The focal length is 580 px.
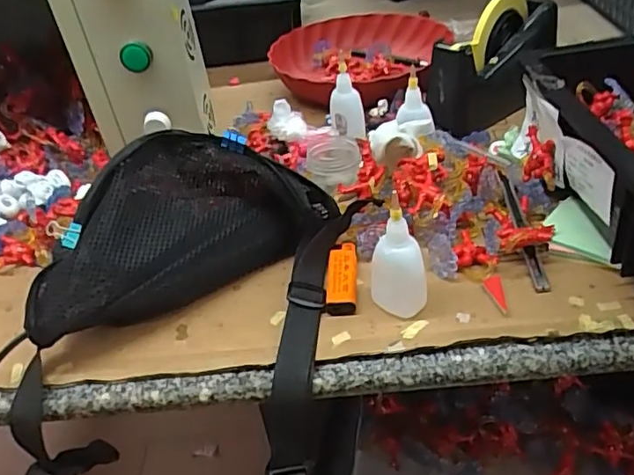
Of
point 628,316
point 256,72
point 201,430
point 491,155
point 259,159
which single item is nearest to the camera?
point 628,316

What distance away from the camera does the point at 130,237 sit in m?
0.460

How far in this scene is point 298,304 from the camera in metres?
0.456

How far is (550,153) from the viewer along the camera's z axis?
51.0 centimetres

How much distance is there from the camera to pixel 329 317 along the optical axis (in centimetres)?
45.0

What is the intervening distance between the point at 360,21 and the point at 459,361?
0.640m

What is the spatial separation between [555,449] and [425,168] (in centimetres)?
32.7

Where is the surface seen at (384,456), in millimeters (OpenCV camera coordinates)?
(74, 239, 626)

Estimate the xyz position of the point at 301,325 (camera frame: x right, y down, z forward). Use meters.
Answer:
(-0.012, 0.068, 0.447)

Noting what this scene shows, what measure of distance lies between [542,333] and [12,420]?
400 mm

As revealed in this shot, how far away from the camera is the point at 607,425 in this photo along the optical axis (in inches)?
22.28

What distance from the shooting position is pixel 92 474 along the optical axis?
3.913 feet

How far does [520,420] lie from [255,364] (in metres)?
0.329

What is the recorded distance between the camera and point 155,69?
619 mm

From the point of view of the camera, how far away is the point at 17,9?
0.699 meters

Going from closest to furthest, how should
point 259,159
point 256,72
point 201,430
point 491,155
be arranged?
point 259,159 → point 491,155 → point 256,72 → point 201,430

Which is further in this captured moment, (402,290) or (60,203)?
(60,203)

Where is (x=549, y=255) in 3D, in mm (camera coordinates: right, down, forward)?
(192, 15, 474)

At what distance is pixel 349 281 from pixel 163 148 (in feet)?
0.622

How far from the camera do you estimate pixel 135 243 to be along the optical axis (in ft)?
1.507

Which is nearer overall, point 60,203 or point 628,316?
point 628,316

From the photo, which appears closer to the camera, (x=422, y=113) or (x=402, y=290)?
(x=402, y=290)

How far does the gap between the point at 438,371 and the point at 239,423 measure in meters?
0.937
